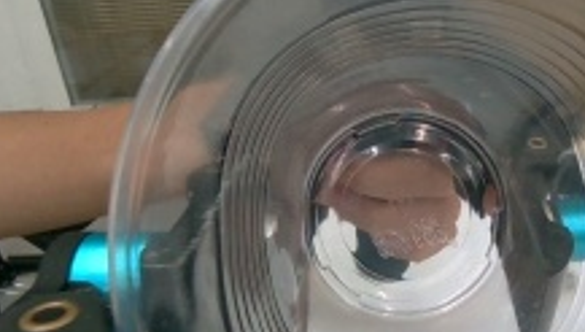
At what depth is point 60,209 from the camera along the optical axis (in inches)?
15.09

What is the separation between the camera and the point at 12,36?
225.6 centimetres

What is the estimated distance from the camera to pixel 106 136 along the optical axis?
1.213 ft

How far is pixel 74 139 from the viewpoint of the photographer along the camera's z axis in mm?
374

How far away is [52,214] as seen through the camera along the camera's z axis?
0.39m

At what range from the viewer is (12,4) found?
2210 millimetres

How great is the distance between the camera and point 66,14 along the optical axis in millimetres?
2228

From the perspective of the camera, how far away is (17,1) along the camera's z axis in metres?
2.21
